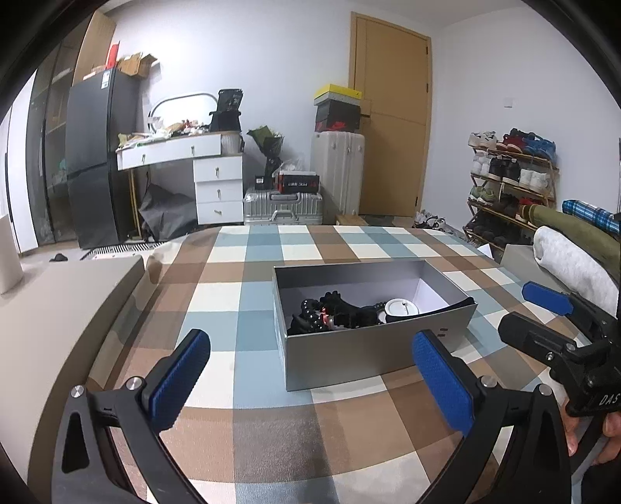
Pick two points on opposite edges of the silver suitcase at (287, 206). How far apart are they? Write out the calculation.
Real size ≈ 47.9 cm
Opposite edges: (243, 206), (322, 206)
Size in the image = 322 − 243 = 79 px
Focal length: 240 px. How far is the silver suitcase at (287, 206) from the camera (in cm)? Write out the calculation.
Distance from the camera = focal length × real size ÷ size in the image = 240 × 47.9 ÷ 79 = 145.5 cm
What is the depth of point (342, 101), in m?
1.417
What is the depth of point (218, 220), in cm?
160.2
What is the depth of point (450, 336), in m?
0.198
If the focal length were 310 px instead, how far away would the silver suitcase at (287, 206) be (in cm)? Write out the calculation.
Distance from the camera = focal length × real size ÷ size in the image = 310 × 47.9 ÷ 79 = 188.0 cm
